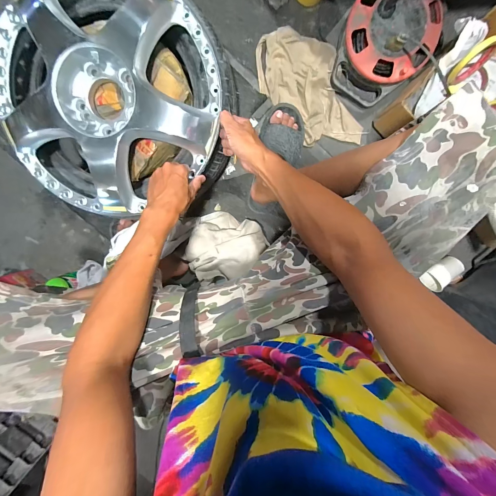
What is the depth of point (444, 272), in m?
0.670
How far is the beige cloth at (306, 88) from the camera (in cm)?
63.2
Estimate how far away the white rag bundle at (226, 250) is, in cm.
69.8
